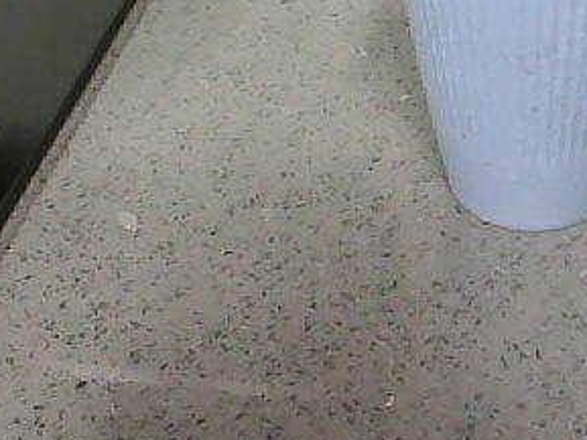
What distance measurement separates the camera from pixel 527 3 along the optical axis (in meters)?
0.246

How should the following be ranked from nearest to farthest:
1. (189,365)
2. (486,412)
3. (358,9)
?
(486,412) → (189,365) → (358,9)

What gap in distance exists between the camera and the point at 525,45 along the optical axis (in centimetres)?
25.6

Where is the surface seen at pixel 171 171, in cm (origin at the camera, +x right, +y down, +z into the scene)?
(-4.5, -1.8, 36.7)

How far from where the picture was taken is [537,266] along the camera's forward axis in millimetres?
307

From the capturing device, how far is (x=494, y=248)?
1.032ft

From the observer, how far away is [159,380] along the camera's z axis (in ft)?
0.981

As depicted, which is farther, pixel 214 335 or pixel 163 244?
pixel 163 244

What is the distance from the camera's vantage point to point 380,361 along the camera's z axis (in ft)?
0.954

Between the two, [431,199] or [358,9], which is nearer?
[431,199]

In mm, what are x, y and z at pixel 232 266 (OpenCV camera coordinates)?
(-20, 15, 328)

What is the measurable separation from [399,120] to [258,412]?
13.2cm

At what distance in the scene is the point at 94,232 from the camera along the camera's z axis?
349 millimetres

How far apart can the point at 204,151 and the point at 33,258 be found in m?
0.074

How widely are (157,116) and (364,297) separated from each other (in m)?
0.130

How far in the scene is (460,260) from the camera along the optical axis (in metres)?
0.313

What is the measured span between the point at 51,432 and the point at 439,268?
0.127m

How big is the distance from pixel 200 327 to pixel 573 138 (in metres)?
0.126

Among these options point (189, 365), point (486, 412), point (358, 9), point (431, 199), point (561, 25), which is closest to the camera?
point (561, 25)

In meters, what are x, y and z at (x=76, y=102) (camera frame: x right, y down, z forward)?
(-0.089, -0.048, 0.405)

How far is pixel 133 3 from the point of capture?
451mm

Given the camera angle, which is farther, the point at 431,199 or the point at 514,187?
the point at 431,199

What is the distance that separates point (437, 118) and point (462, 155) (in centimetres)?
1.4
